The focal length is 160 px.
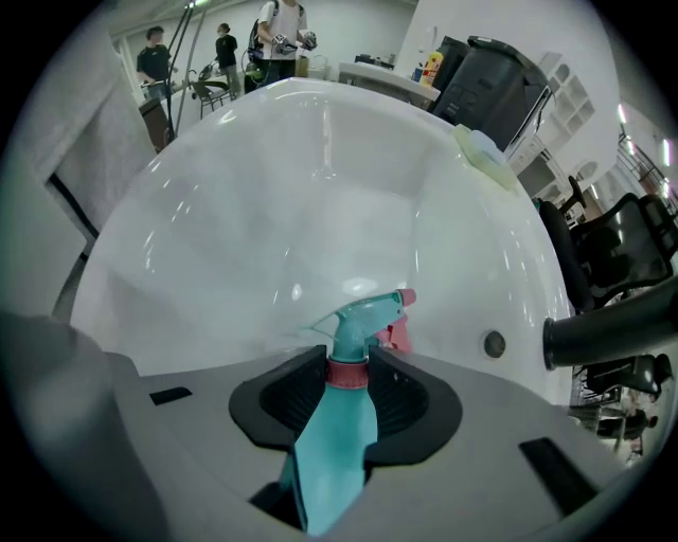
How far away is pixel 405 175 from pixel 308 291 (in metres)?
0.21

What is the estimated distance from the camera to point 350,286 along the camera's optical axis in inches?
7.50

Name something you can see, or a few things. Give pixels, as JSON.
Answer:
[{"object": "spray bottle", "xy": [337, 423]}]

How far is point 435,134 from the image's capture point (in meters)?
0.16

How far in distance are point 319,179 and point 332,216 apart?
59 mm

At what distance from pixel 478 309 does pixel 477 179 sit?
0.15 metres

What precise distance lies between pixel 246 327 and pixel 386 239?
210mm

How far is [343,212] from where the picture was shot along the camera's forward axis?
0.690ft

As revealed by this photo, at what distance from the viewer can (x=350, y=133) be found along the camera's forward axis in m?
0.17

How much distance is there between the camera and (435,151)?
171 mm

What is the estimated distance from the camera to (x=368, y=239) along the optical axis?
207 mm

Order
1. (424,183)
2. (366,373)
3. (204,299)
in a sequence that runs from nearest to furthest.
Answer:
1. (366,373)
2. (204,299)
3. (424,183)

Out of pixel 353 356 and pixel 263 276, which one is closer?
pixel 353 356

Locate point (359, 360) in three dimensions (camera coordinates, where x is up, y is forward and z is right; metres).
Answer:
(-0.058, 0.094, 0.009)

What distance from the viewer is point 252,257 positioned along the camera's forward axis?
172 mm

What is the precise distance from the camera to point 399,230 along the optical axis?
0.22 metres

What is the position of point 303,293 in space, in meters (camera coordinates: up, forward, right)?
(-0.028, 0.184, -0.049)

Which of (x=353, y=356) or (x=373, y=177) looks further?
(x=373, y=177)
